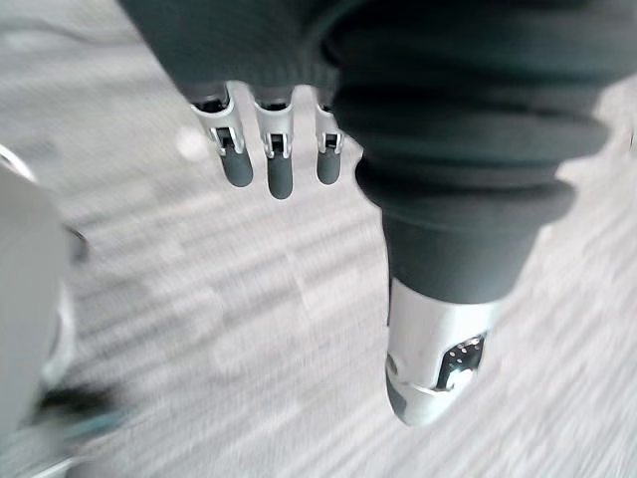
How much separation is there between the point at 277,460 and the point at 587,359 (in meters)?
1.380

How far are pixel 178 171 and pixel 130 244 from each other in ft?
0.491

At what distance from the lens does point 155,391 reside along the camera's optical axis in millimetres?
533

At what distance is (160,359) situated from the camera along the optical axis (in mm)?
536

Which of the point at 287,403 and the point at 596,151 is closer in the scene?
the point at 596,151

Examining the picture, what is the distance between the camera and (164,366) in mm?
539

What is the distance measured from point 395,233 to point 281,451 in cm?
75.0

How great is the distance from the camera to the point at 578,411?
127.1 cm

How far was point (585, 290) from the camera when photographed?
1.245 m

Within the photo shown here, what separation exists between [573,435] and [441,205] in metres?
1.777

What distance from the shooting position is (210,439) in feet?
1.905

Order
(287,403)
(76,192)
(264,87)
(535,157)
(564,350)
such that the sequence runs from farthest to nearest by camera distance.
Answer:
(564,350) > (287,403) > (76,192) > (264,87) > (535,157)

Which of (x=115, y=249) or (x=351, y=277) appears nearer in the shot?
(x=115, y=249)

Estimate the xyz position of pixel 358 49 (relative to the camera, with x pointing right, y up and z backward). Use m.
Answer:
(0.005, 0.029, -0.045)

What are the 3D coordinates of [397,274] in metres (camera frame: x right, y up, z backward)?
(0.016, -0.006, -0.066)

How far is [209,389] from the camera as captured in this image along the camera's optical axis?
0.577m

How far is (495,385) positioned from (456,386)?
1.127 m

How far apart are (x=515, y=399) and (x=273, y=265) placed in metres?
0.991

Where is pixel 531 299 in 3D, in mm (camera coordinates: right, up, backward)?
(721, -184, -1059)

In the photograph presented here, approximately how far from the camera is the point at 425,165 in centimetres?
5.0

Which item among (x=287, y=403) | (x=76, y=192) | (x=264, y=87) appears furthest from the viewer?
(x=287, y=403)

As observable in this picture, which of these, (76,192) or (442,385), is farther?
(76,192)

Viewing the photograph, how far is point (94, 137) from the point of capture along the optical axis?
48.7 cm
